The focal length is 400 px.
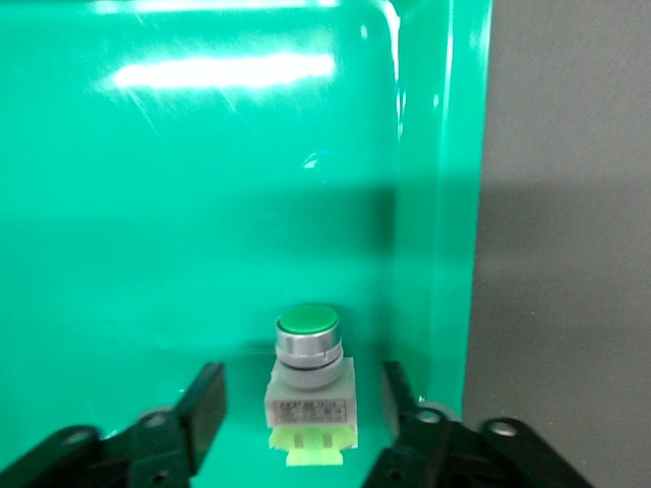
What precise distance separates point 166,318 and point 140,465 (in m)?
0.101

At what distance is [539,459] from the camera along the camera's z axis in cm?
9.3

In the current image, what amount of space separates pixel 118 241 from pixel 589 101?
0.201 m

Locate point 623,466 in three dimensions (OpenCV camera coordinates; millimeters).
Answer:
(147, 109, 195)

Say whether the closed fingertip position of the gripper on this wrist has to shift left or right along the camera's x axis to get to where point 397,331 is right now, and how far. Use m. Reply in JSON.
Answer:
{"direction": "right", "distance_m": 0.041}

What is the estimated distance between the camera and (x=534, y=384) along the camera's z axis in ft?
0.607

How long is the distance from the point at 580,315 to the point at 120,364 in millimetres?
215

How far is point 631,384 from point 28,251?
28.3 cm

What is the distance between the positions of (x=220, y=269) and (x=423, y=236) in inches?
3.51

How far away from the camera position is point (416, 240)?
0.150 meters

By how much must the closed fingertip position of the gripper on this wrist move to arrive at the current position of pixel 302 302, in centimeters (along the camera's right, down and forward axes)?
(-0.1, -3.8, 1.3)

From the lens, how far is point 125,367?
0.621ft

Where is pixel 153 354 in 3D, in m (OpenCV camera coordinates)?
(-0.084, 0.051, 0.187)

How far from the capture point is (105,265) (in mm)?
175

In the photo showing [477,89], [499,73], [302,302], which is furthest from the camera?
[302,302]

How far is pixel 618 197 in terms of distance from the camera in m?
0.160

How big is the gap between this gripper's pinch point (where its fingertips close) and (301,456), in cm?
2.6

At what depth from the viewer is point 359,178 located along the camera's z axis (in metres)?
0.161

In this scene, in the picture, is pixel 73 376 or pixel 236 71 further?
pixel 73 376

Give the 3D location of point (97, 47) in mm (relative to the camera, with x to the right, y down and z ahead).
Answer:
(-90, -78, 151)

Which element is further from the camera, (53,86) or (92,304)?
(92,304)

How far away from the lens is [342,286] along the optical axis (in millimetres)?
174

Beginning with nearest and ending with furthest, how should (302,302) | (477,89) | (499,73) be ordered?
(477,89)
(499,73)
(302,302)

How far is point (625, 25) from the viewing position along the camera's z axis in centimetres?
14.3

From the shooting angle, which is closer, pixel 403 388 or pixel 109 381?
pixel 403 388

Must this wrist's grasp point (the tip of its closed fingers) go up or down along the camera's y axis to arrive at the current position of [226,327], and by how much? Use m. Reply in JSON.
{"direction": "up", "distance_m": 0.025}

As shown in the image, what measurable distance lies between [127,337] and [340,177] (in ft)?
0.408
